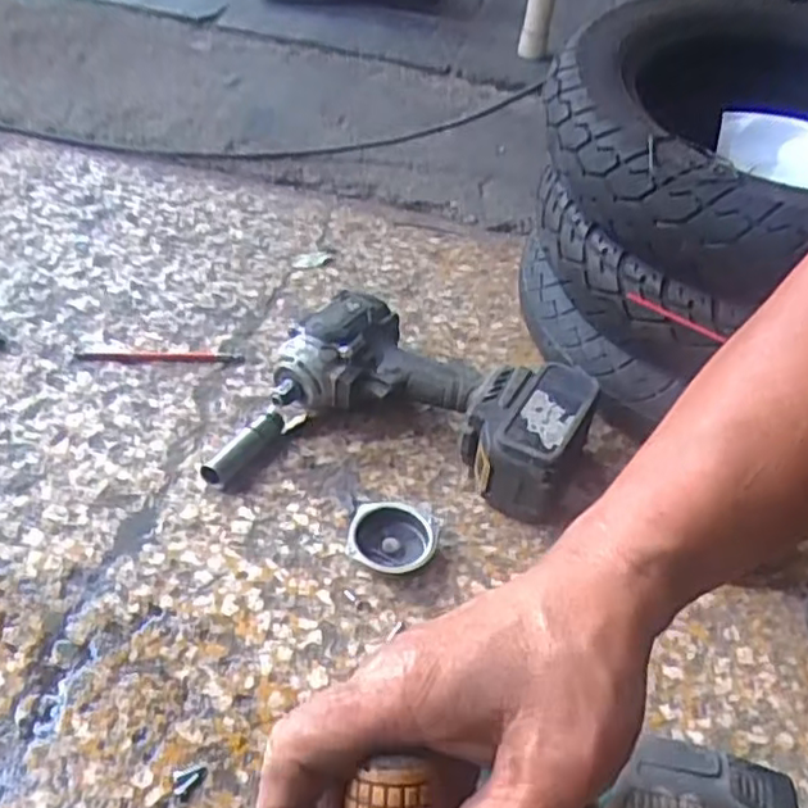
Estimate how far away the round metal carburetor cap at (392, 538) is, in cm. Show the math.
Opposite edges: (347, 538), (438, 538)
Actual size across the view ≈ 6.6 cm
Size in the image = 438 - 347 = 91 px
Focal length ≈ 820 px
Depth = focal length · actual size / size in the image = 820 · 6.6 / 91 = 59.5 cm
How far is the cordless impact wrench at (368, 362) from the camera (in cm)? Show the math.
Opposite edges: (200, 472), (596, 383)
Actual size across the view ≈ 32.4 cm
Size in the image = √((596 - 200)² + (472 - 383)²) = 406 px
Depth = focal length · actual size / size in the image = 820 · 32.4 / 406 = 65.4 cm
